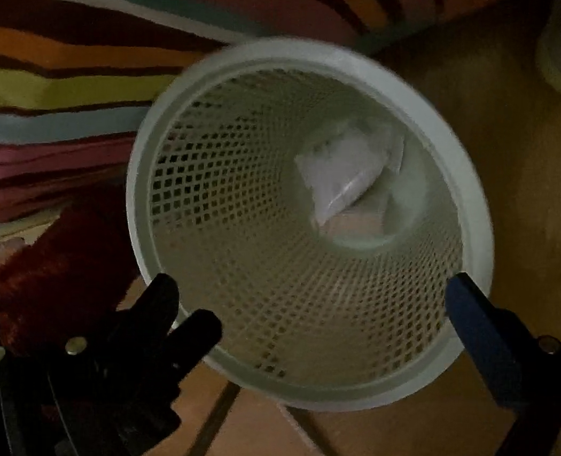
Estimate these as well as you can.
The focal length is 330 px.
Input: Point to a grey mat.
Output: The camera can't see the grey mat from here.
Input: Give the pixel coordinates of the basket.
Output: (467, 175)
